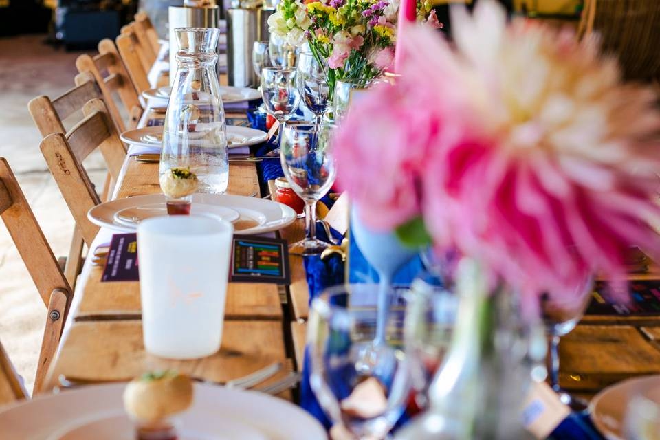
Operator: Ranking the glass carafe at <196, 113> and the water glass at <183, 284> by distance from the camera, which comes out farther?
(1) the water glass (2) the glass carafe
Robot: (2) the glass carafe
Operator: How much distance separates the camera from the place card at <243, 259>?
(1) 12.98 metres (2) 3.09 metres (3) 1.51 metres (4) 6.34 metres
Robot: (3) 1.51 metres
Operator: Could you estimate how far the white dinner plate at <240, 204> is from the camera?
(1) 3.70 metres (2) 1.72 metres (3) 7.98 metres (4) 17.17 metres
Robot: (2) 1.72 metres
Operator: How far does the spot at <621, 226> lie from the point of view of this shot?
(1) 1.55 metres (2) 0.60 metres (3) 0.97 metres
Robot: (3) 0.97 metres
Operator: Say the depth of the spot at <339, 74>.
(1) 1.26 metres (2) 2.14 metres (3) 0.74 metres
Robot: (2) 2.14 metres
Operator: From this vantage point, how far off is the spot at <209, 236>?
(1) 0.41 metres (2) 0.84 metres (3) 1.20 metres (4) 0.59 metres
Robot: (3) 1.20 metres
